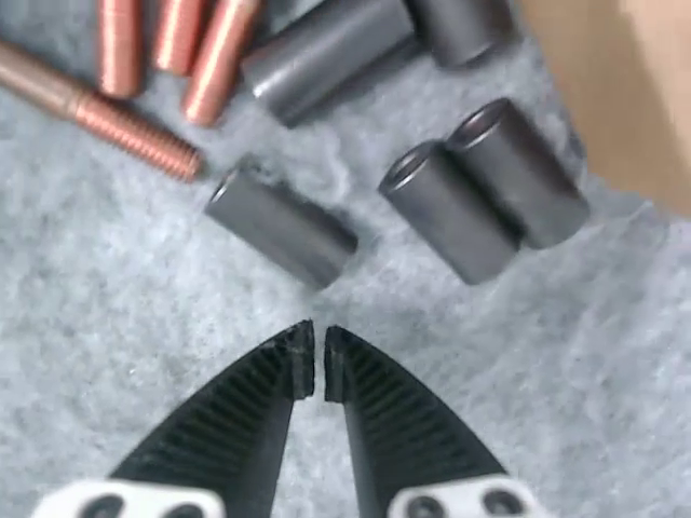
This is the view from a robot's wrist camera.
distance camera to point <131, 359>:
0.13 m
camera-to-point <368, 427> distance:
0.09 m
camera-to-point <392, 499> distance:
0.08 m
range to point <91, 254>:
0.12 m
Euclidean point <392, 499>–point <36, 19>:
0.12 m
